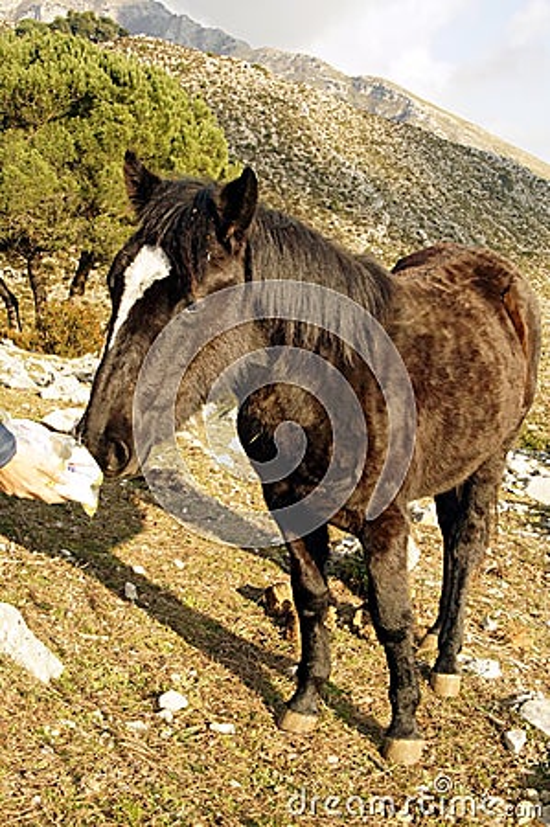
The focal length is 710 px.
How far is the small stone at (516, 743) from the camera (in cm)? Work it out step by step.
Edge pixels: (516, 728), (516, 755)
Real span ~ 15.2 cm
Span in pixels = 755 - 728 = 27 px
Depth = focal length * real span / span in pixels = 710 * 15.2 / 27 = 399.7 cm
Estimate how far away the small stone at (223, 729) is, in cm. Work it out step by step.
Edge pixels: (208, 727), (235, 729)
Real span ~ 14.2 cm
Span in pixels = sqrt((235 - 208)**2 + (729 - 727)**2) = 27 px
Depth = focal length * real span / span in pixels = 710 * 14.2 / 27 = 373.4 cm
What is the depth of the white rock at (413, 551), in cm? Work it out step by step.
Edge pixels: (411, 535), (411, 571)
Real span ~ 33.2 cm
Span in pixels = 571 - 535 = 36 px
Depth = focal length * real span / span in pixels = 710 * 33.2 / 36 = 654.8 cm
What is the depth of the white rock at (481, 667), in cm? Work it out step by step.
Edge pixels: (462, 667), (501, 670)
Real span ~ 27.8 cm
Span in pixels = sqrt((501 - 462)**2 + (670 - 667)**2) = 39 px
Depth = focal length * real span / span in pixels = 710 * 27.8 / 39 = 506.1 cm
